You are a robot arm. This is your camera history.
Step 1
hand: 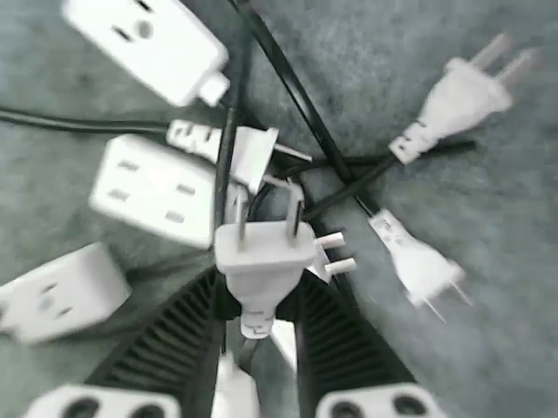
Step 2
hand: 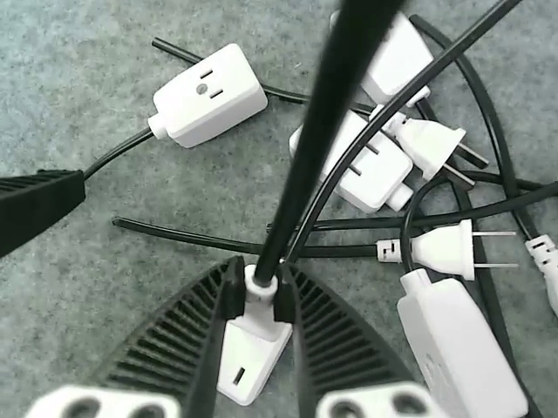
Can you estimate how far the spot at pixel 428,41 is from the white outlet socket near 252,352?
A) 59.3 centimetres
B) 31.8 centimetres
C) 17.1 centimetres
C
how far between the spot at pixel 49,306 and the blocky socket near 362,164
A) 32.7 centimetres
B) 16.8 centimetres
B
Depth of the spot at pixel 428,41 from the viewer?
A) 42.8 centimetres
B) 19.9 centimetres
B
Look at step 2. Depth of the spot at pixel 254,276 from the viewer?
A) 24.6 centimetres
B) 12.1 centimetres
B
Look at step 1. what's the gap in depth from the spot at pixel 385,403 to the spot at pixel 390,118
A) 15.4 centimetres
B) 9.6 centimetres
B
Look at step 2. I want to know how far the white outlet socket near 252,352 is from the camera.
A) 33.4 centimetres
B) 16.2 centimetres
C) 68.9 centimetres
B
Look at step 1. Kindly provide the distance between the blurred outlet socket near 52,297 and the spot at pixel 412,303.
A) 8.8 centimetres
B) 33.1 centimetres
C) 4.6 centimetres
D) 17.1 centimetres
D
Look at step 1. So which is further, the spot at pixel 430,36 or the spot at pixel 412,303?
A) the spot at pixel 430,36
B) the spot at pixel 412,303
B
